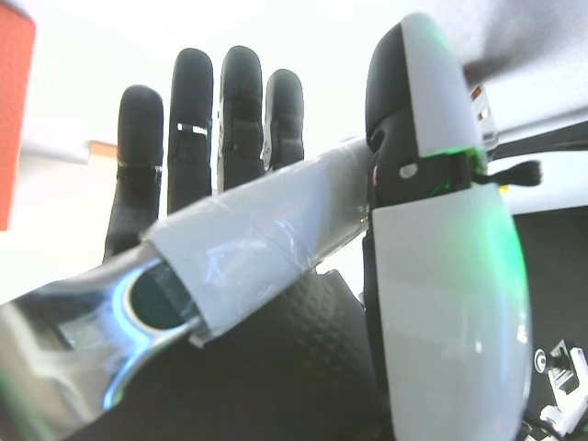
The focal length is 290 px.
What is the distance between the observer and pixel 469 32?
142 millimetres

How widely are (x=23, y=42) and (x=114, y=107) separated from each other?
0.07 m

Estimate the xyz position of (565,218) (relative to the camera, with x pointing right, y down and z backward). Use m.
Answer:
(0.610, -0.024, -0.634)

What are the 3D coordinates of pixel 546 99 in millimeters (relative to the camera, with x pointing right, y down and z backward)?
(176, -91, -196)

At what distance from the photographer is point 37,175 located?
28.9 cm

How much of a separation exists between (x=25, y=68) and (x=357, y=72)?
17.5 cm

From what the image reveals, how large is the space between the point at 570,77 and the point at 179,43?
0.23 metres

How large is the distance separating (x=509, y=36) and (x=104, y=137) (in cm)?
29.8

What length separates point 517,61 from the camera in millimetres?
160

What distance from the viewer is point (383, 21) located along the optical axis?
136 mm

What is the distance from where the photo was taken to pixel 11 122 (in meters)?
0.14

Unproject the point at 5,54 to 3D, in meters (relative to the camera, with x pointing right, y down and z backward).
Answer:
(-0.140, -0.083, -0.130)

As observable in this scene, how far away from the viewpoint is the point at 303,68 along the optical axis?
0.17m

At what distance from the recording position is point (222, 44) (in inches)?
5.93

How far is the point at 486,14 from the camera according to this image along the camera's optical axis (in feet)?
0.43

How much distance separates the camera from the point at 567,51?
152 mm
